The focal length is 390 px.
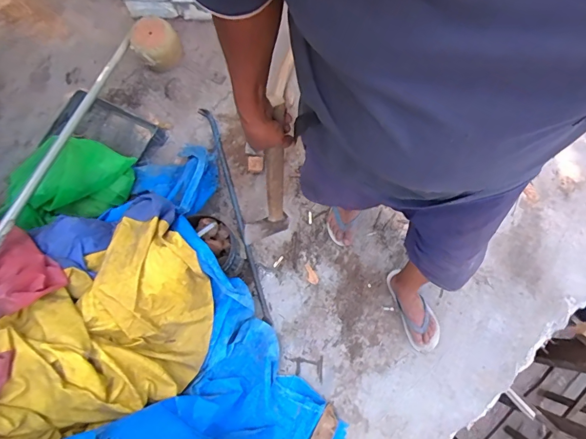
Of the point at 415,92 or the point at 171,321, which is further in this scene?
the point at 171,321

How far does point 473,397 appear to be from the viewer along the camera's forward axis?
1.155m

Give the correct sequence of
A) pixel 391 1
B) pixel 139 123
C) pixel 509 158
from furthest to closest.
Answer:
pixel 139 123 → pixel 509 158 → pixel 391 1

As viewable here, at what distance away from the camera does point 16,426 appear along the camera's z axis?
31.89 inches

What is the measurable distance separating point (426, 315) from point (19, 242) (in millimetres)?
1093

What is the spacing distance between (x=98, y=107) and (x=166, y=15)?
1.346 ft

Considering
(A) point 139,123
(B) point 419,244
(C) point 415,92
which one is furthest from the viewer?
(A) point 139,123

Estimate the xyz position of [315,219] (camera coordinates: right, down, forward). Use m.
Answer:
(0.085, 0.002, 1.352)

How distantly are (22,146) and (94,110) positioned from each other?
0.895ft

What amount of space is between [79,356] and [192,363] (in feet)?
1.133

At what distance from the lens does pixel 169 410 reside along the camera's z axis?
3.150ft

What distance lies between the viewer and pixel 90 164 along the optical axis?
1.248 meters

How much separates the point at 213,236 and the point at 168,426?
528 mm

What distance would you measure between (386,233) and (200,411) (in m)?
0.795

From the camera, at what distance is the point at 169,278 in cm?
97.7

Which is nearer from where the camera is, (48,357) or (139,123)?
(48,357)

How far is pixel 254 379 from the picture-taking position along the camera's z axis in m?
1.212

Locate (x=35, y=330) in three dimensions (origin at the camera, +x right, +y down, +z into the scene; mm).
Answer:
(-571, 251, 903)

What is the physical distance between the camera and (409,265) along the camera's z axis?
1.085 meters

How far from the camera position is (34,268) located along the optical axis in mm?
931

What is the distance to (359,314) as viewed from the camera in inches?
49.56

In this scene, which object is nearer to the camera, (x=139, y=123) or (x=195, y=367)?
(x=195, y=367)

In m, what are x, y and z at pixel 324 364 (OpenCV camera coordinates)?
(0.105, 0.474, 1.228)
